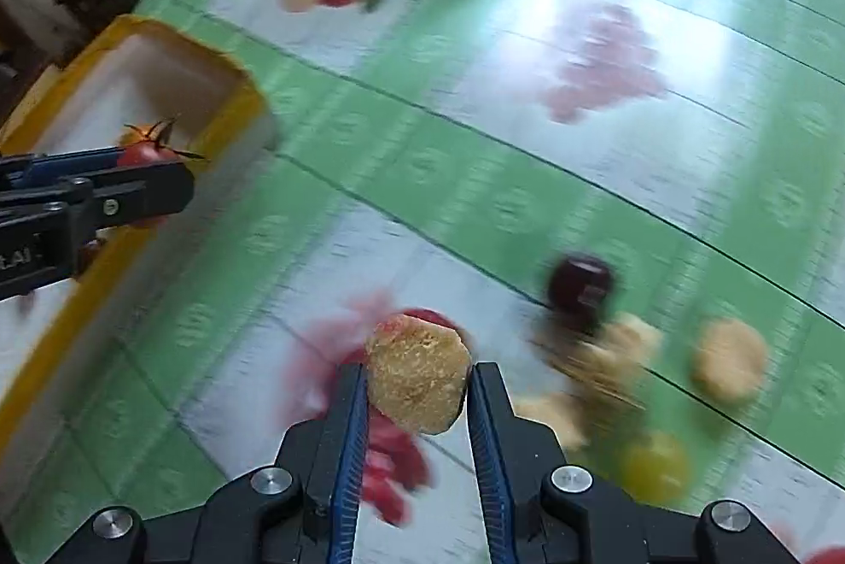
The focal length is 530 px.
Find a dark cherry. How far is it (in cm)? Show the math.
Pixel: (581, 281)
Opposite edges: (568, 324), (591, 255)
Size in the image = sqrt((591 - 568)^2 + (324 - 255)^2) = 73 px
Actual size: about 2.6 cm
Depth = focal length * actual size / size in the image = 530 * 2.6 / 73 = 18.9 cm
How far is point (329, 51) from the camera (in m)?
0.301
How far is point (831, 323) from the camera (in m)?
0.163
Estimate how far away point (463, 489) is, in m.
0.179
